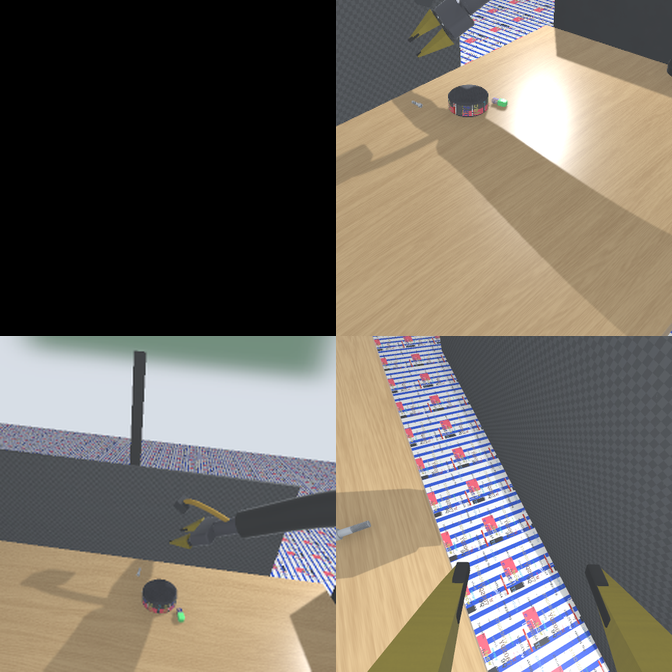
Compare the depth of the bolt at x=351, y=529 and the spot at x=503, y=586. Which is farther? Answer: It would be the spot at x=503, y=586.
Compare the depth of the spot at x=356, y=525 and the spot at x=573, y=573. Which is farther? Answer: It would be the spot at x=573, y=573.
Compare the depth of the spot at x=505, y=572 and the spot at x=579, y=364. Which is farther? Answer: It would be the spot at x=505, y=572.
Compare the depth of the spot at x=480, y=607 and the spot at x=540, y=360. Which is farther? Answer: It would be the spot at x=480, y=607.
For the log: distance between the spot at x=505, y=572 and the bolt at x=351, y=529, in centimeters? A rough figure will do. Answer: Around 74 cm.
